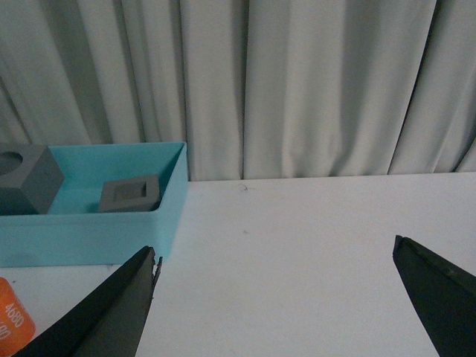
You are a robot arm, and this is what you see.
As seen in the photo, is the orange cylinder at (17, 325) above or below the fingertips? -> Below.
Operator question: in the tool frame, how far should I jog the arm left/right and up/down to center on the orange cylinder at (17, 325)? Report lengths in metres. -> 0.256 metres left and 0.235 metres down.
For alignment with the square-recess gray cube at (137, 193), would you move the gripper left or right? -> Left.
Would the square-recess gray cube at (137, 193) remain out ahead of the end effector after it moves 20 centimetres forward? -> Yes.
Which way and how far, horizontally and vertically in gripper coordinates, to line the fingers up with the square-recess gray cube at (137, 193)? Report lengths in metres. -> 0.172 metres left and 0.187 metres down.
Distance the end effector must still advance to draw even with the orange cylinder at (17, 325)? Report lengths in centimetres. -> 12.8 centimetres.
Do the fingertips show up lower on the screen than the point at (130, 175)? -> Yes.
